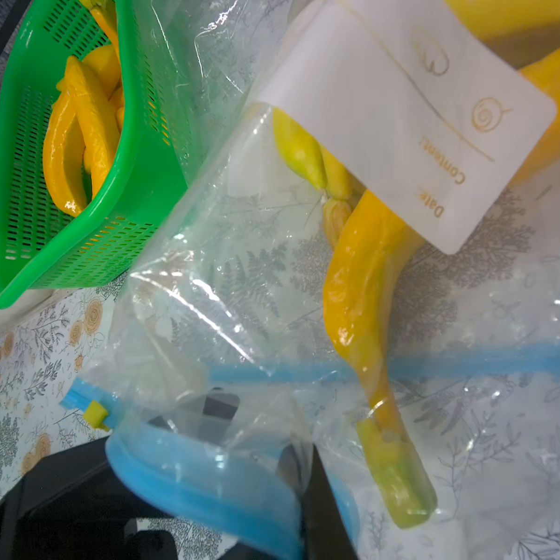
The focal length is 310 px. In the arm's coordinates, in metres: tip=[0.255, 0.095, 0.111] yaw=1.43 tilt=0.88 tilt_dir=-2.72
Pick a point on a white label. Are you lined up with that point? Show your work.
White label: pixel (431, 119)
Going straight down, the gripper lands at: (393, 419)
Error right in the picture: about 0.048 m
Error up in the picture: about 0.092 m
Picture right, in the arm's axes = (cos(yaw), sin(yaw)) = (cos(1.43), sin(1.43)) = (0.140, 0.990)
Picture up, in the arm's axes = (-sin(yaw), cos(yaw)) = (-0.990, 0.140)
Move = error right * picture right + error up * picture up = 0.048 * (0.140, 0.990) + 0.092 * (-0.990, 0.140) = (-0.084, 0.060) m
Target = tip + move = (0.255, 0.095) + (-0.084, 0.060) = (0.171, 0.155) m
Distance to move = sqrt((-0.084)^2 + 0.060^2) = 0.103 m
Lined up (within 0.02 m)? 0.103 >= 0.02, so no
